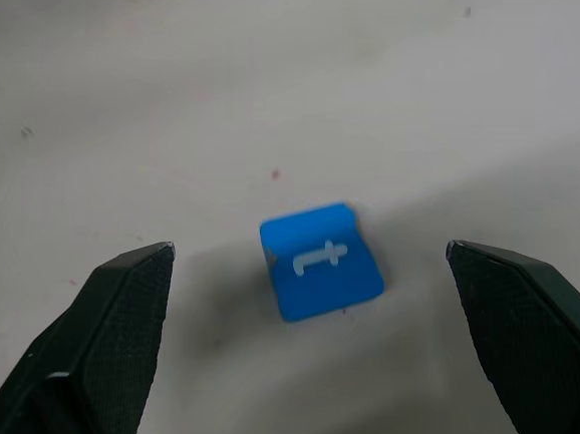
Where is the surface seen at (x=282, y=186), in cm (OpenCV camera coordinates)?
(-0.3, -1.0, 12.8)

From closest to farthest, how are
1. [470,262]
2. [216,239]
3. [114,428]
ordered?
1. [114,428]
2. [470,262]
3. [216,239]

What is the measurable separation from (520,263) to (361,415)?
0.050 metres

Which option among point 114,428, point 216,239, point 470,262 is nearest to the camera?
point 114,428

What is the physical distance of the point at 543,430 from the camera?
69 millimetres

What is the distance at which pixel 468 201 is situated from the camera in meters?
0.125

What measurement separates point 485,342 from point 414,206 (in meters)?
0.049

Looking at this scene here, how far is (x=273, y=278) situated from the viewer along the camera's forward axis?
0.108 metres

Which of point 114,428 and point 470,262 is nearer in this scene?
point 114,428

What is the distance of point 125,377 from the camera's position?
0.069m

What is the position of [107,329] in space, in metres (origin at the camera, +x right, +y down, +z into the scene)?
(-0.029, 0.018, 0.063)

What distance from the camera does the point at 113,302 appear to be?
0.066 metres

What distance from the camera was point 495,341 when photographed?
0.082m

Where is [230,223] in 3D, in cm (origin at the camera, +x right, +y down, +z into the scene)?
(-1.8, 0.2, 12.1)

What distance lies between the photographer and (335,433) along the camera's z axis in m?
0.092

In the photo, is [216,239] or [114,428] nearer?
[114,428]

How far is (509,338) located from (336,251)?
4.8cm

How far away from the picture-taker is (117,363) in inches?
2.61

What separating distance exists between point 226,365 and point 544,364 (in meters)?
0.068

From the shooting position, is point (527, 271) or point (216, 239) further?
point (216, 239)

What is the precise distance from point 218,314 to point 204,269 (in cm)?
1.4

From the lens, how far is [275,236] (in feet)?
0.373

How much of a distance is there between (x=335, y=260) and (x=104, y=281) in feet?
0.203
